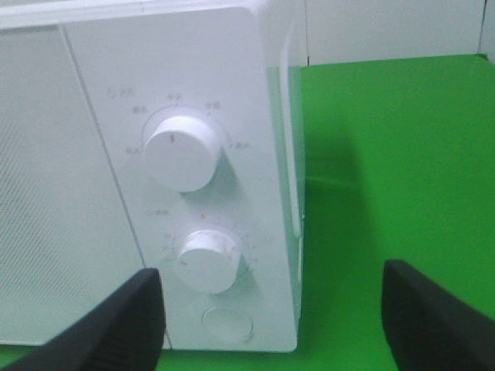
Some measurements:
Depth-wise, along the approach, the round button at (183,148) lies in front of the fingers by 9.7 centimeters.
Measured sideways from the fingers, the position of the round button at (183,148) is 3.9 centimeters left.
